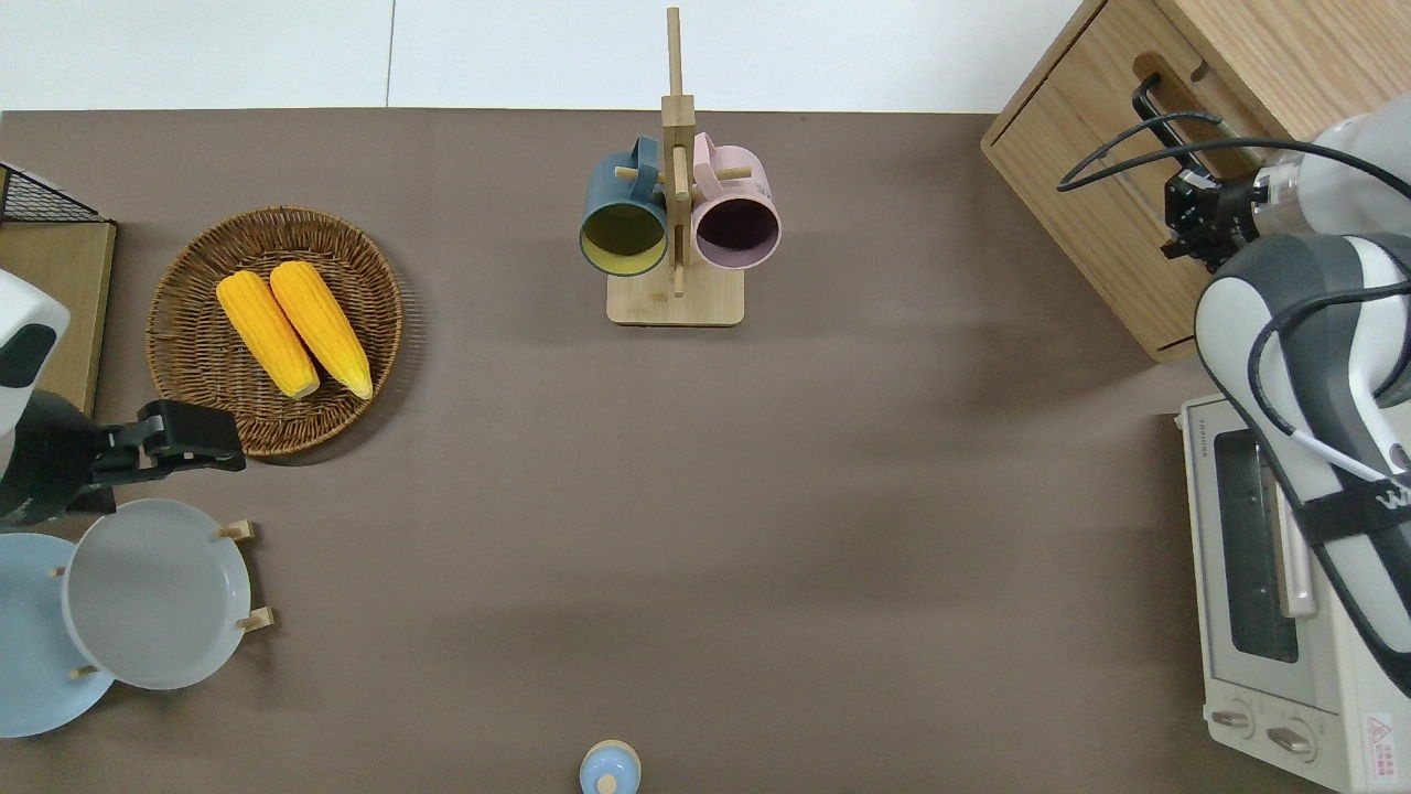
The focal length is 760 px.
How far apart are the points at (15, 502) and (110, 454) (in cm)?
5.2
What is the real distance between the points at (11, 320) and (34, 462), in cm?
7.5
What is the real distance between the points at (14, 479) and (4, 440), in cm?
2.7
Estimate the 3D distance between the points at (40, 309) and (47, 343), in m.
0.017
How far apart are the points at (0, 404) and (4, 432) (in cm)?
1.4
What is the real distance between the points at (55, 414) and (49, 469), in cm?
3.0
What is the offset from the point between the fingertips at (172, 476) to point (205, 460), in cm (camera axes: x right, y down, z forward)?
5.3, -1.5, -4.7
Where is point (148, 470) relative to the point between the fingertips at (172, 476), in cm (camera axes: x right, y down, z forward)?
3.6, -1.1, -7.2
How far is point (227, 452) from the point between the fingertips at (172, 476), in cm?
8.6
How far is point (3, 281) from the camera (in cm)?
34.7
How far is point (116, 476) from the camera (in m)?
0.436
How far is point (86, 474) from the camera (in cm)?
40.4
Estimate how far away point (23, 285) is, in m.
0.351
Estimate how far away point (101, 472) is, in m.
0.432
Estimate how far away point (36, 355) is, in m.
0.352
